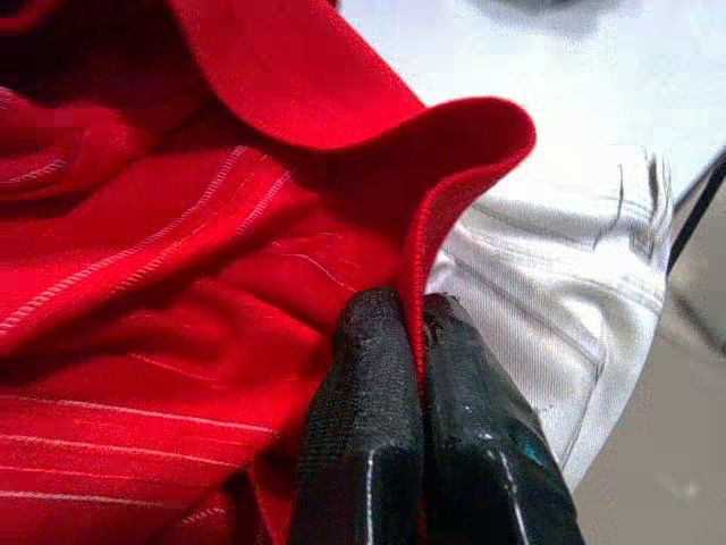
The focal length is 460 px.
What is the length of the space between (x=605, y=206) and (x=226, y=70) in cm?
16.1

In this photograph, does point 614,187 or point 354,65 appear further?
point 614,187

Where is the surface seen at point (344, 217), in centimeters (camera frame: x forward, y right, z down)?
(11.8, -0.6, -1.4)

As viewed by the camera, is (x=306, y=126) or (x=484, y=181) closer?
(x=484, y=181)

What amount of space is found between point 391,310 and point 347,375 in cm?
1.6

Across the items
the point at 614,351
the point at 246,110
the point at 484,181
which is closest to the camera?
the point at 484,181

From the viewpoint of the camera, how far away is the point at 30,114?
10.0 centimetres

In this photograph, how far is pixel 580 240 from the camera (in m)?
0.195

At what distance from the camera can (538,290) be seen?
0.175m

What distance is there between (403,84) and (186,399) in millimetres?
93

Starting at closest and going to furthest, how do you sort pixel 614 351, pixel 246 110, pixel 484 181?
pixel 484 181 → pixel 246 110 → pixel 614 351

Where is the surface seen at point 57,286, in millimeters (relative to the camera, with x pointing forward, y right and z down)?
(82, -55, 2)

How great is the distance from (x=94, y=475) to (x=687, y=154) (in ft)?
1.013

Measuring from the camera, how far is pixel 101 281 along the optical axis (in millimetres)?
86

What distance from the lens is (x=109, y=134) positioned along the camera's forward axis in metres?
0.107

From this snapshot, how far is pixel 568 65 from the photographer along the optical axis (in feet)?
1.173

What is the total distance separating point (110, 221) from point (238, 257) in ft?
0.094

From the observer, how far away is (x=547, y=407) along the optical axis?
0.522 feet

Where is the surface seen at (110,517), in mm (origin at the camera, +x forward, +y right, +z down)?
(79, -44, 42)

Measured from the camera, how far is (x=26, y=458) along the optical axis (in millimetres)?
79

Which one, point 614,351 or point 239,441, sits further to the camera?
point 614,351

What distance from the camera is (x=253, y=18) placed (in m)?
0.109

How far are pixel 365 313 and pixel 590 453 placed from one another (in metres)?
0.138
